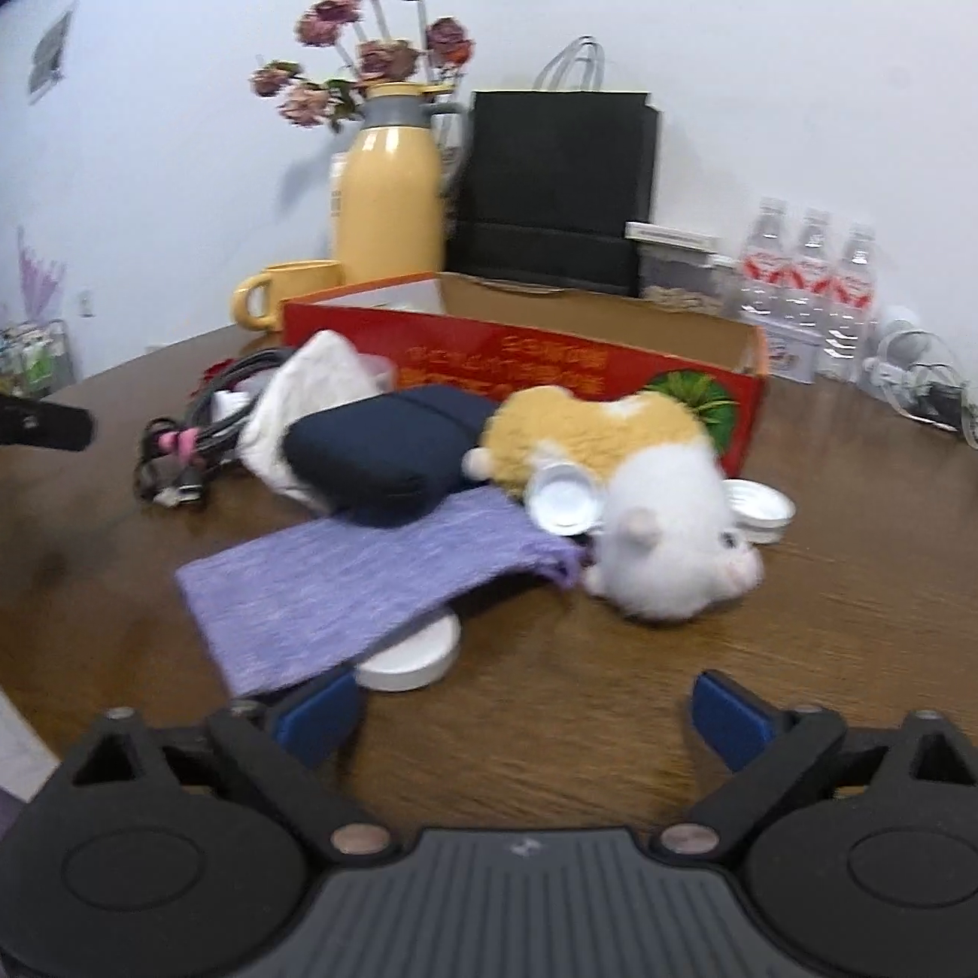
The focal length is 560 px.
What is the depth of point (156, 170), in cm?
89.2
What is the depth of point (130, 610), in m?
0.180
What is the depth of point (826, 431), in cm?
44.7
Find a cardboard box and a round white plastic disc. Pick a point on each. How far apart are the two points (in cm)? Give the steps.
Cardboard box: pixel (495, 341), depth ≈ 30.6 cm
Round white plastic disc: pixel (415, 657), depth ≈ 16.6 cm
Offset across the image ≈ 15.1 cm
Depth offset = 30.6 - 16.6 = 14.0 cm
Distance = √(offset across the image² + depth offset²) = √(15.1² + 14.0²) = 20.6 cm
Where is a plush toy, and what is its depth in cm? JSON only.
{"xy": [670, 548], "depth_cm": 18.4}
